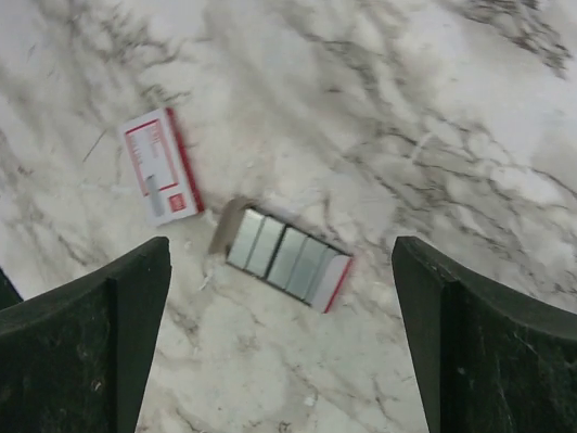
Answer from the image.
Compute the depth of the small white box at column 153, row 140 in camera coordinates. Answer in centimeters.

Approx. 26.4 cm

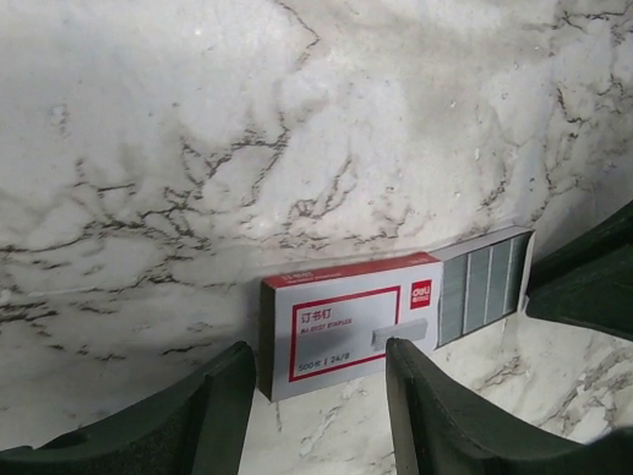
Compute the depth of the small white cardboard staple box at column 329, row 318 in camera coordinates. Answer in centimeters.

Approx. 15.3 cm

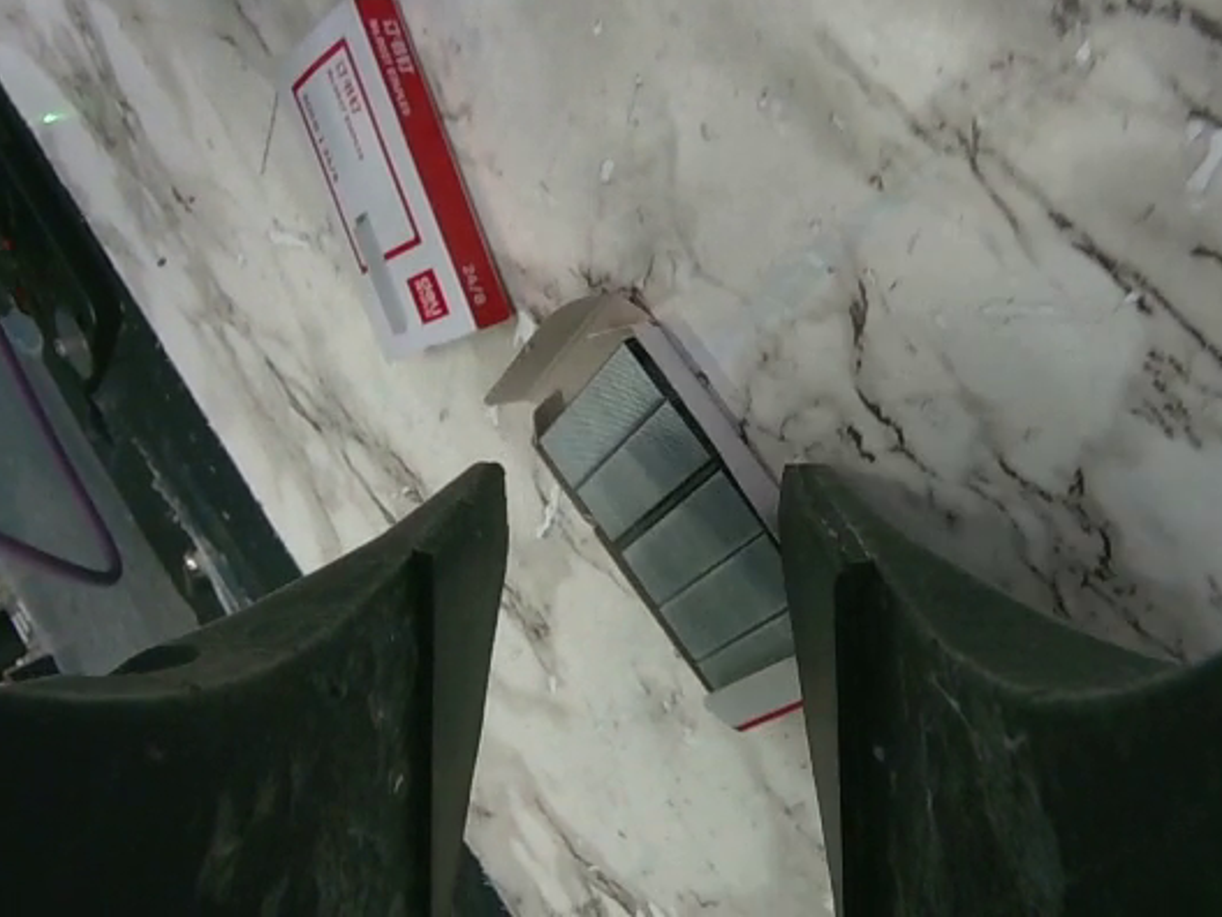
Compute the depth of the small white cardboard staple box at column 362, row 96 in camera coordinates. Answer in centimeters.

Approx. 17.9 cm

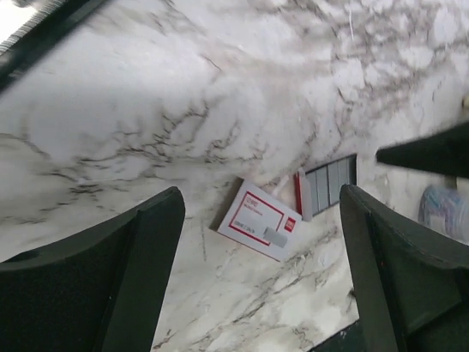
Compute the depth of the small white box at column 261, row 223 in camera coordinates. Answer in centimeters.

Approx. 24.3 cm

